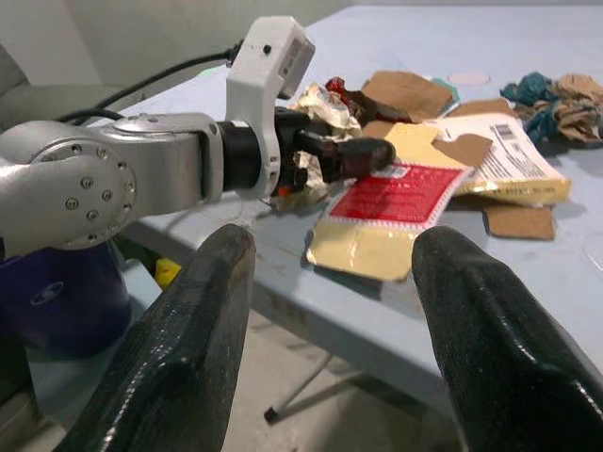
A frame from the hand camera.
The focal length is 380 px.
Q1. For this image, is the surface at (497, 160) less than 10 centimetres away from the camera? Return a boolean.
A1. false

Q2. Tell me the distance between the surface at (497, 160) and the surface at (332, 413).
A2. 791 millimetres

